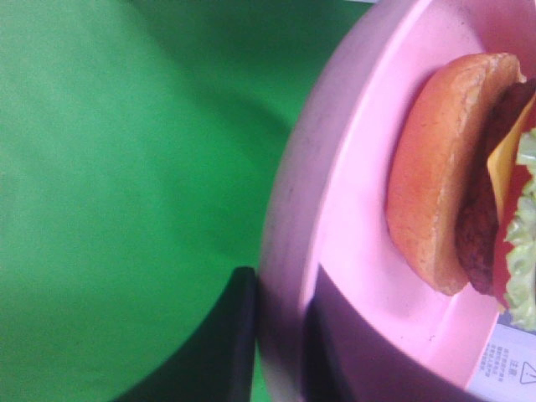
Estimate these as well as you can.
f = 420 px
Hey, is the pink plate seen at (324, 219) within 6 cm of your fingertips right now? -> Yes.
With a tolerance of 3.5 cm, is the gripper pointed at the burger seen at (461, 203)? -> No.
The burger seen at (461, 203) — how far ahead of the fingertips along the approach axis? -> Approximately 3.4 cm.
